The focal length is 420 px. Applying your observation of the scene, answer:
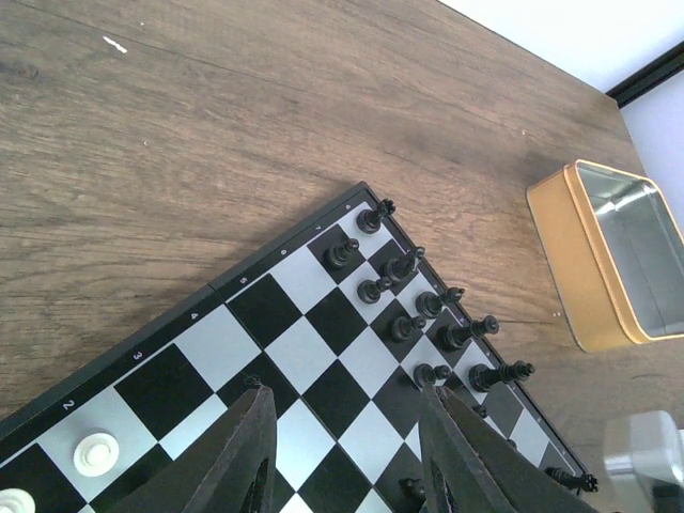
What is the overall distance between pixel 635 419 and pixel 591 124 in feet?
1.89

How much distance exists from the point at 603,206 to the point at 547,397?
0.985ft

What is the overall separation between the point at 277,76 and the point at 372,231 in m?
0.15

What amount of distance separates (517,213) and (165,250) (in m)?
0.34

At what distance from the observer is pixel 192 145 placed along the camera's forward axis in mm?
266

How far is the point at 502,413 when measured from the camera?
294mm

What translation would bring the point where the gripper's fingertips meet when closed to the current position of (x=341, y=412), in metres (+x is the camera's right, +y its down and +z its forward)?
(-0.003, 0.050, 0.138)

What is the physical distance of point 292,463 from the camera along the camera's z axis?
20.9 centimetres

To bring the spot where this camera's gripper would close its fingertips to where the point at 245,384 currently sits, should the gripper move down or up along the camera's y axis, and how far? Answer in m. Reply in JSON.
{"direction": "down", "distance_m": 0.028}

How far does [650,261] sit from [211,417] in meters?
0.53

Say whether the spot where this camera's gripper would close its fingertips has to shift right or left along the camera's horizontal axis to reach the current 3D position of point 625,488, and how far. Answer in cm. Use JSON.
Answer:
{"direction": "right", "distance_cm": 10.1}

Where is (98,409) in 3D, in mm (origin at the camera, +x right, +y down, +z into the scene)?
(-106, 64, 177)

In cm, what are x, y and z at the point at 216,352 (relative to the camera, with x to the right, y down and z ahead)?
(-6.5, 4.6, 21.1)

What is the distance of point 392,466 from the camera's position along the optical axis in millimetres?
237

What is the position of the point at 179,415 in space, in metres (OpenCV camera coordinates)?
(-0.077, 0.072, 0.192)

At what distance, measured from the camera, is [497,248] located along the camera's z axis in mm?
390

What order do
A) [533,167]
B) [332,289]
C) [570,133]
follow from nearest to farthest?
[332,289], [533,167], [570,133]

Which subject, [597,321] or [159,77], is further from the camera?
[597,321]

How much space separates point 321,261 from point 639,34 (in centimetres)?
68.7

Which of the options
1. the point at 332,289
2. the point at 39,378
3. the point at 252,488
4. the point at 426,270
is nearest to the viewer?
the point at 252,488

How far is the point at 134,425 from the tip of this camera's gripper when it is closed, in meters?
0.13

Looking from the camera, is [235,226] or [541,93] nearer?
[235,226]

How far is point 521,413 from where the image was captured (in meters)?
0.30

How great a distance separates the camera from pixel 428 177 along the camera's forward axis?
0.38 metres

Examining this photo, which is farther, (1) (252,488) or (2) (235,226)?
(2) (235,226)

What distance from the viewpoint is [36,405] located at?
168mm

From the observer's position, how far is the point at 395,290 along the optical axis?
0.29 metres
